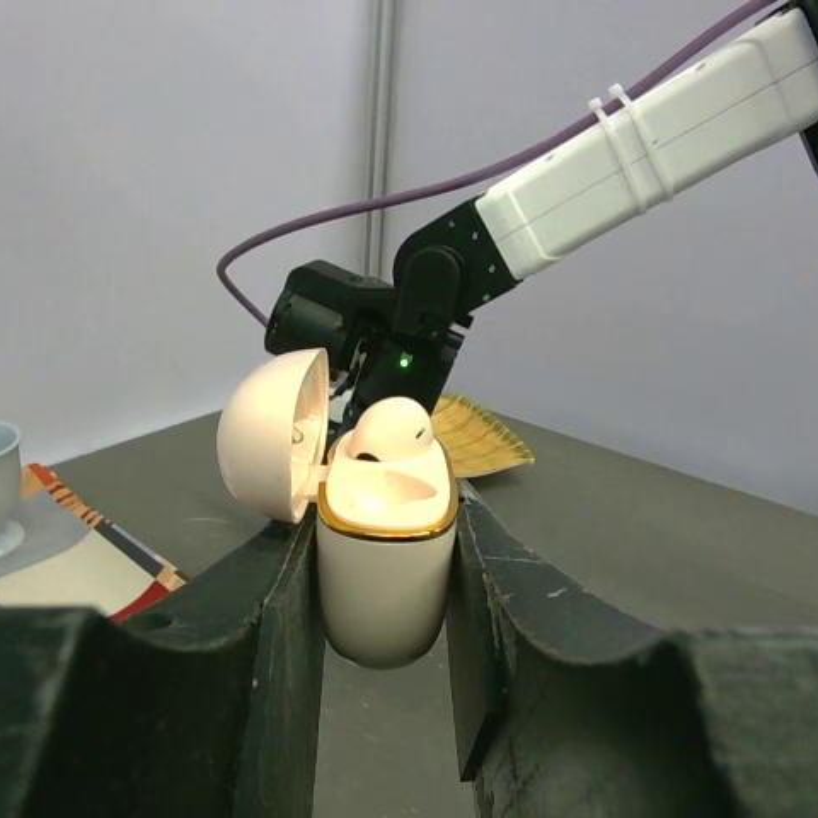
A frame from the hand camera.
Given the earbud at [394, 430] and the lid at [273, 426], the farther one from the lens is the earbud.
The charging case at [385, 512] appears at a camera distance of 11 cm.
